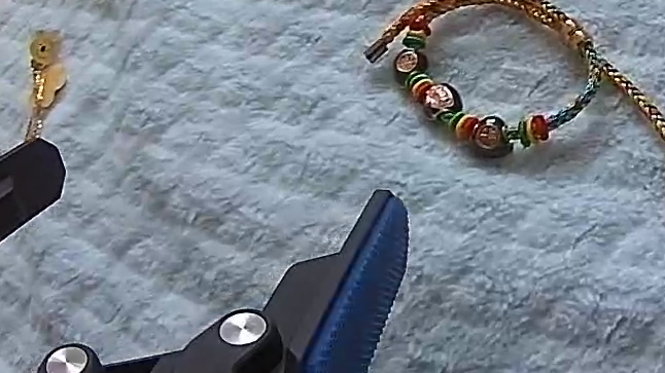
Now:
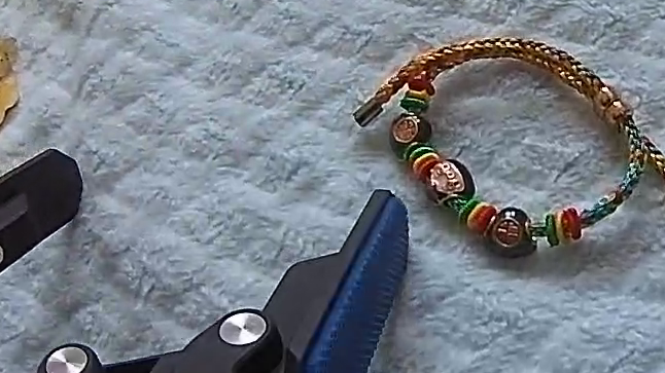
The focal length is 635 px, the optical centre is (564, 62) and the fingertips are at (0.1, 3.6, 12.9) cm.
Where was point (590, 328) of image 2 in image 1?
[558, 209]
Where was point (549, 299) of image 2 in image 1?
[524, 188]
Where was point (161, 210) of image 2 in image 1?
[203, 150]
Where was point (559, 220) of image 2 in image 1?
[530, 124]
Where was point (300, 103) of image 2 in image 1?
[317, 52]
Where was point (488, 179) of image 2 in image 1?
[474, 99]
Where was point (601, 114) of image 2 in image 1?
[566, 42]
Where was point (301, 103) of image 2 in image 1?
[318, 52]
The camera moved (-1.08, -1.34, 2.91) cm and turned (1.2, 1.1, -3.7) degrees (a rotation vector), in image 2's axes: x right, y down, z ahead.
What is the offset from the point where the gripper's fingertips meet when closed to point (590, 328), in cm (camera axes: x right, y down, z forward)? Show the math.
In image 1: (558, 209)
Lens distortion: too large to triangulate
Depth by eye ≈ 11.0 cm
Right of the camera ≈ 0.5 cm
Down from the camera ≈ 4.9 cm
From the fingertips = (right, down, depth) − fingertips = (0.5, 4.9, 11.0) − (0.1, 3.6, 12.9) = (0.4, 1.3, -1.9) cm
Between the fingers? yes
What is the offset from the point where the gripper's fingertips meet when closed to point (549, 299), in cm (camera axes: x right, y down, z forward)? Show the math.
In image 1: (524, 188)
Lens distortion: too large to triangulate
Depth by eye ≈ 11.4 cm
Right of the camera ≈ -0.3 cm
Down from the camera ≈ 4.5 cm
From the fingertips = (right, down, depth) − fingertips = (-0.3, 4.5, 11.4) − (0.1, 3.6, 12.9) = (-0.4, 0.9, -1.5) cm
Between the fingers? yes
